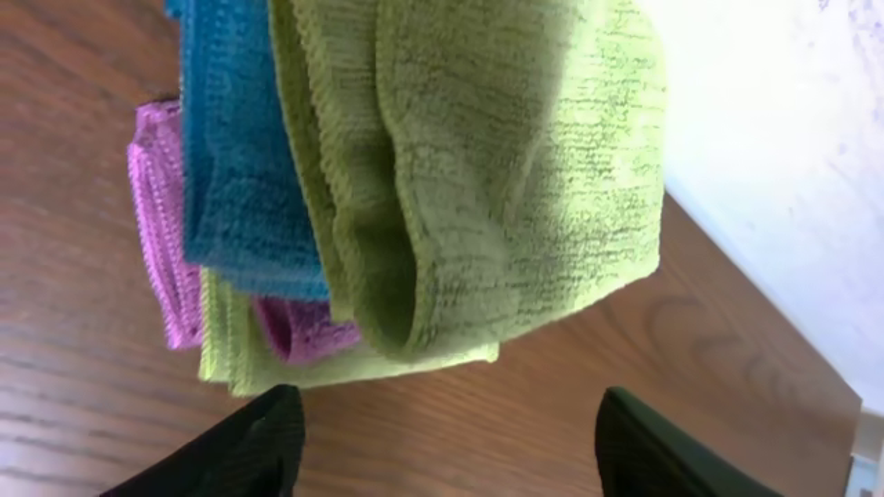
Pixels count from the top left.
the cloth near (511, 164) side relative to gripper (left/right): Right.
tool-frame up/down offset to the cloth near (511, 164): 0.037 m up.
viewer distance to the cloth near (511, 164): 0.128 m.
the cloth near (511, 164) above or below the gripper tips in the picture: Above.
